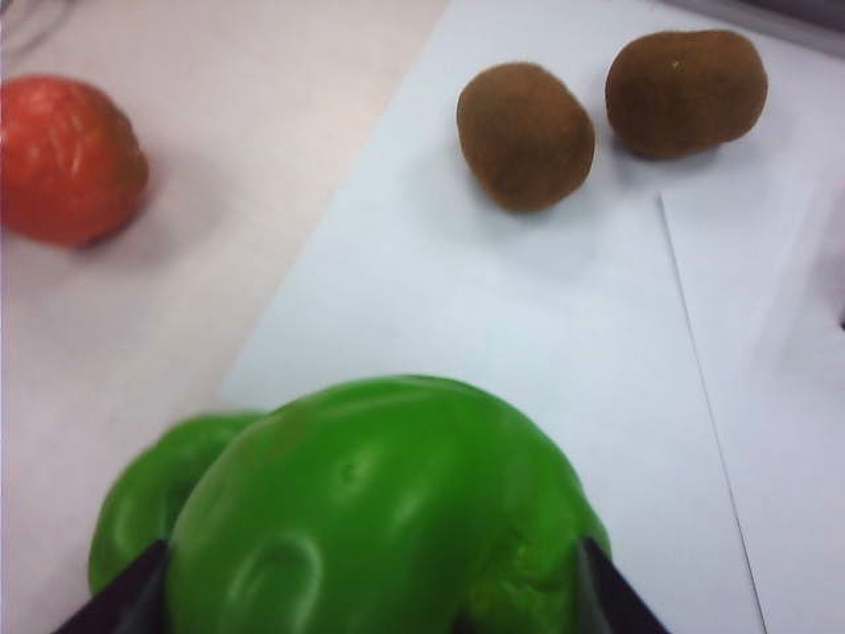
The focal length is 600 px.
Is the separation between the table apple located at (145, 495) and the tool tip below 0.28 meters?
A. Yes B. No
A
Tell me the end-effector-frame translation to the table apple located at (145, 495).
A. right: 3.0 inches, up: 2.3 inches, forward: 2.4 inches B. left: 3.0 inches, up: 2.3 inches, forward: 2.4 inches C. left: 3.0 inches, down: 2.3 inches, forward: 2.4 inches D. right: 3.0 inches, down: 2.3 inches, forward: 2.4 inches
C
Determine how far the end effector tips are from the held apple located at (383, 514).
0.7 inches
